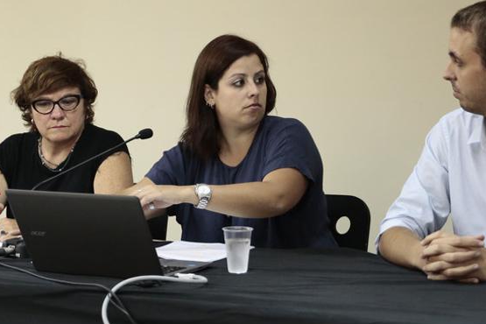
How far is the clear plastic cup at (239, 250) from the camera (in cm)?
191.2
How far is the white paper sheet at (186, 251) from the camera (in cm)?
220.5
